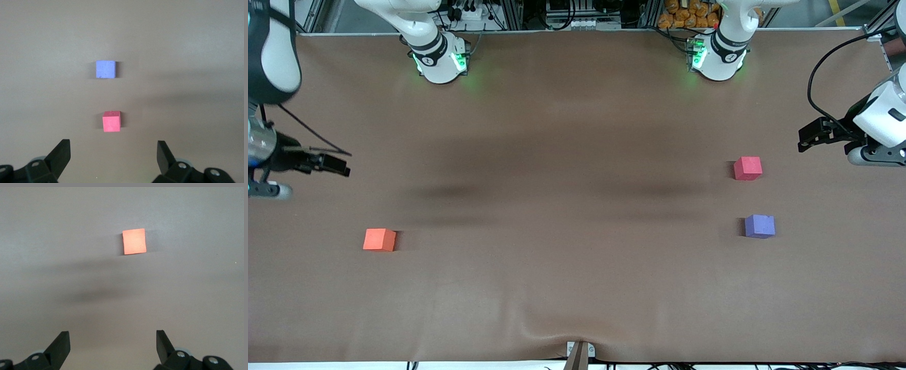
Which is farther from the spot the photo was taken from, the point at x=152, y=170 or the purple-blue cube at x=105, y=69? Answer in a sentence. For the point at x=152, y=170 versus the purple-blue cube at x=105, y=69, the deeper object is the point at x=152, y=170.
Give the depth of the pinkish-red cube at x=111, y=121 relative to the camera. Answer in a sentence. From where the picture was taken, the pinkish-red cube at x=111, y=121 is about 53.4 cm away.
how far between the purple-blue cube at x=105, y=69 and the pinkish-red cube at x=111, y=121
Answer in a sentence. Measured in 3D, the distance from the purple-blue cube at x=105, y=69 to the pinkish-red cube at x=111, y=121 is 18.7 cm.
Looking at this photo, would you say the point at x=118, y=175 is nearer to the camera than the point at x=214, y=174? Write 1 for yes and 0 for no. 0
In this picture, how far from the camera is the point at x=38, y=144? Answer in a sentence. Looking through the camera, the point at x=38, y=144 is about 62.3 cm away.
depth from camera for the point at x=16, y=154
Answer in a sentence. The camera sees the point at x=16, y=154 at a depth of 63.4 cm.
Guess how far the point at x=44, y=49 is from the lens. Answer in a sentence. From the viewpoint of this photo, the point at x=44, y=49 is 54.6 cm away.
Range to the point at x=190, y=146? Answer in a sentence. From where the picture was taken, the point at x=190, y=146 is about 60.6 cm away.
